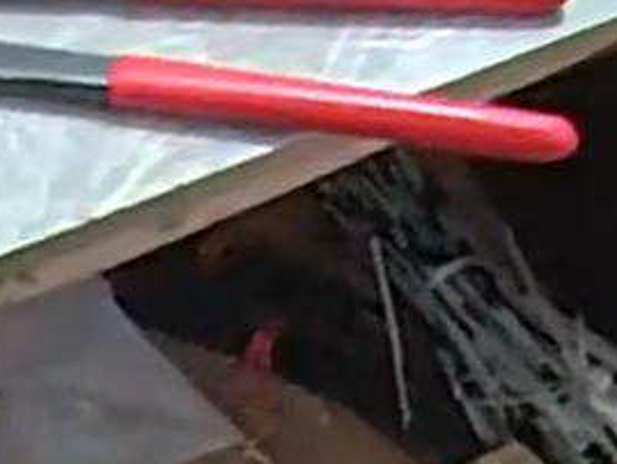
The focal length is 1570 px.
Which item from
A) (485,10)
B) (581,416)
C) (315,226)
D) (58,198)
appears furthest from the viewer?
(315,226)

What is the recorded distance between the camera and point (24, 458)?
3.614 feet

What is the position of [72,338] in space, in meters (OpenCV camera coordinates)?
(-0.165, 0.075, 1.091)

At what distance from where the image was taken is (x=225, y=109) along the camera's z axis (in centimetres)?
35.4

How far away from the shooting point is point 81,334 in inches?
43.04

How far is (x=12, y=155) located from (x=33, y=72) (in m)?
0.025

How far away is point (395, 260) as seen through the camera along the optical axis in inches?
48.02

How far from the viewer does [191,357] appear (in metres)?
1.205

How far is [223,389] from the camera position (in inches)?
46.76

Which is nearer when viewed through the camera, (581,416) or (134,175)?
(134,175)

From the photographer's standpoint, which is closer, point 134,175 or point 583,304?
point 134,175

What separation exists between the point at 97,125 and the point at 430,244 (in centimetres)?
87.7

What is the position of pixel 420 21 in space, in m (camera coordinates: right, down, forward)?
(0.026, -0.049, 0.375)

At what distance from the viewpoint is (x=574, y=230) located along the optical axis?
3.854 feet

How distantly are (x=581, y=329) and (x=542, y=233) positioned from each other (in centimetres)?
7.9

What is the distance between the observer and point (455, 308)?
119.3cm

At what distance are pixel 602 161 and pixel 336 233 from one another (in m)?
0.206

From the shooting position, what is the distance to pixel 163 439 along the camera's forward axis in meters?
1.122

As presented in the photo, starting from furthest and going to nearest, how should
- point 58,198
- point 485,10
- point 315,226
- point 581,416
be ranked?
point 315,226
point 581,416
point 485,10
point 58,198

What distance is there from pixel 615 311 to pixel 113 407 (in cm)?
36.4

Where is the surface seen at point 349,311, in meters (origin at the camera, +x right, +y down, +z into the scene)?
(0.031, 0.060, 1.214)

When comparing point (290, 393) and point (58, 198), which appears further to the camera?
point (290, 393)

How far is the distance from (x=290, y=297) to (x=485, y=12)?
855 millimetres
